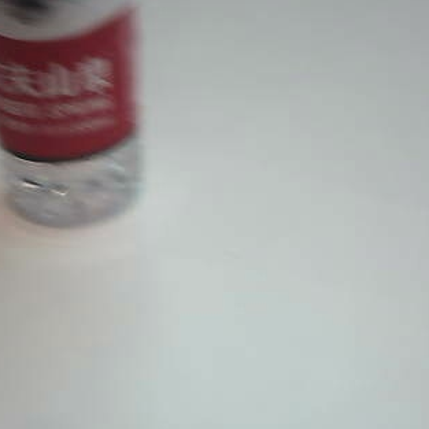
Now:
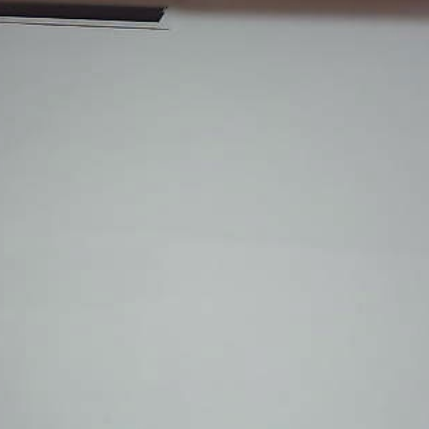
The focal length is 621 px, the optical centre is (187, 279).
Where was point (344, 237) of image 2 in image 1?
out of view
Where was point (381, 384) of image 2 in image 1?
out of view
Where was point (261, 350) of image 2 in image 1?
out of view
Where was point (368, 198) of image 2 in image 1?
out of view
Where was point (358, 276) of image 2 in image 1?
out of view
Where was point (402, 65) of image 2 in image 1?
out of view
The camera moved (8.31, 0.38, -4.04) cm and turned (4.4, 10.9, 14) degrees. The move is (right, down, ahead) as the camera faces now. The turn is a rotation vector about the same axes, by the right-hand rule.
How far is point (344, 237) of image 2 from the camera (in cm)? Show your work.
In image 1: out of view, so can't triangulate
Depth ≈ 33.7 cm
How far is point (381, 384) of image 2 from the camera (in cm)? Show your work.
In image 1: out of view, so can't triangulate
Depth ≈ 25.8 cm
